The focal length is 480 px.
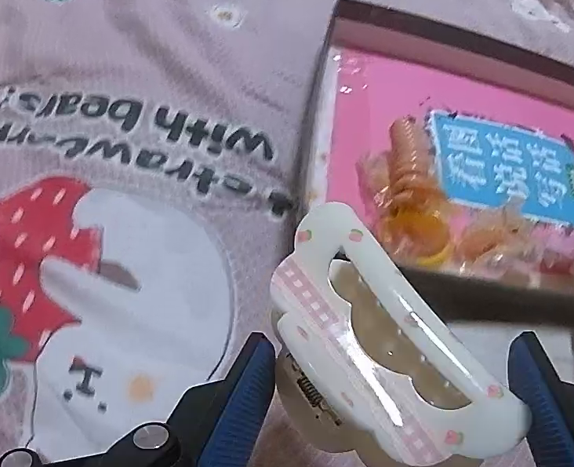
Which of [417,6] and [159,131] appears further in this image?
[417,6]

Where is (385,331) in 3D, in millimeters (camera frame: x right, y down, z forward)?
(22, 22, 106)

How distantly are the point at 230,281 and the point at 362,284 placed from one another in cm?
11.5

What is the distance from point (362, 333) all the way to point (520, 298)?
129 mm

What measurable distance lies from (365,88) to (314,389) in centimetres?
25.4

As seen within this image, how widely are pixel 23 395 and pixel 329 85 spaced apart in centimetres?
26.1

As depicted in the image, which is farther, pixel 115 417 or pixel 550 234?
pixel 550 234

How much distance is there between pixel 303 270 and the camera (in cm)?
11.7

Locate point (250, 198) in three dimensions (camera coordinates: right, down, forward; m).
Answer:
(-0.019, -0.018, 0.250)

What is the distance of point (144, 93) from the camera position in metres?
0.276

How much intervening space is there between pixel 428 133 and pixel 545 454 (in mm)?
253

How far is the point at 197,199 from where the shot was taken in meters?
0.242

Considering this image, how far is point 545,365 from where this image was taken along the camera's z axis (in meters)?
0.092

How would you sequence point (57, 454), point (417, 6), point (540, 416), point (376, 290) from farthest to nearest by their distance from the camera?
point (417, 6) → point (57, 454) → point (376, 290) → point (540, 416)

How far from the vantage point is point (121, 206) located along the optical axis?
230 mm

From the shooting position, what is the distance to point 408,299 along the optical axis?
4.20 inches

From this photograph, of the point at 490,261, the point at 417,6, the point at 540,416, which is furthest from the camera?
the point at 417,6

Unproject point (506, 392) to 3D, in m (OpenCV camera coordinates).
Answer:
(0.046, 0.035, 0.092)

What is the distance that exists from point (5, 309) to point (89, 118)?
0.404ft

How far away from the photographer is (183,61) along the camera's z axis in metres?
0.297

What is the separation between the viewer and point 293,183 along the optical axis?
26.0 centimetres

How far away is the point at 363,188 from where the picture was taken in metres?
0.263

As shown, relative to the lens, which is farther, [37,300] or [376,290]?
[37,300]
